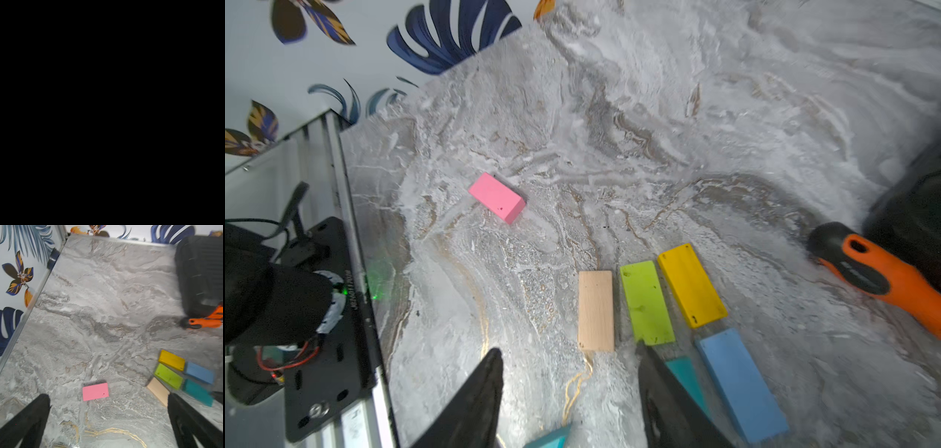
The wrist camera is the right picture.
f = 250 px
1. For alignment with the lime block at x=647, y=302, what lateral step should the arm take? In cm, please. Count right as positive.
6.0
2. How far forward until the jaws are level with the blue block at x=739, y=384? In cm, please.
4.7
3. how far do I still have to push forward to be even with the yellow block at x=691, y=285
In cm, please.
9.9
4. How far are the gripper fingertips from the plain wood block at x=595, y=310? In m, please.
0.116
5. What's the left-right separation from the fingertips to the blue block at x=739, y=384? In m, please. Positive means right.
0.118
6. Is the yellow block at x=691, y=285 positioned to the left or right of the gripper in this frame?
right
